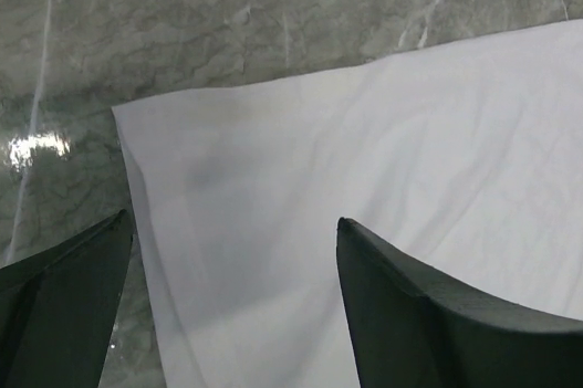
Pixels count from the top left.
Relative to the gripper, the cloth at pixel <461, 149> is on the right.
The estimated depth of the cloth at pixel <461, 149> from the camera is 29.4 centimetres.
